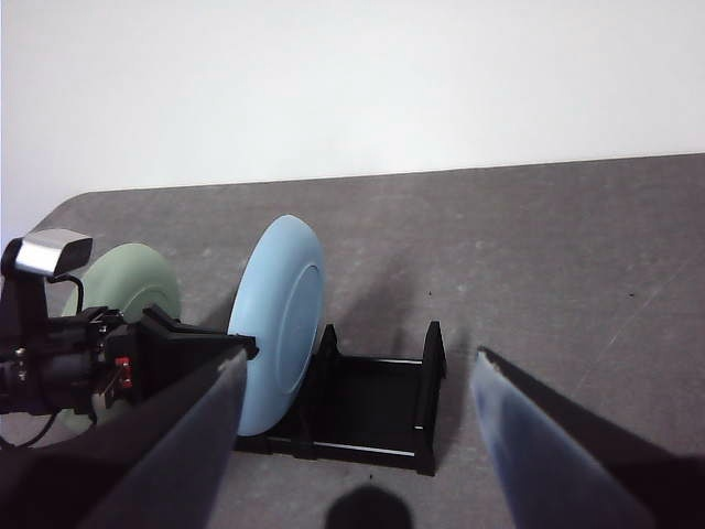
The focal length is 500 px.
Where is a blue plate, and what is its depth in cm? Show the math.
Pixel: (278, 305)
Opposite edges: (247, 434), (298, 219)
Size in the image = √((298 - 247)² + (434 - 219)²) = 221 px
Physical size ≈ 18.4 cm
Depth = focal length × physical size / size in the image = 500 × 18.4 / 221 = 41.6 cm
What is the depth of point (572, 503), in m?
0.09
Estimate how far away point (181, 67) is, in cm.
81.6
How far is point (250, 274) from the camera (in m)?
0.38
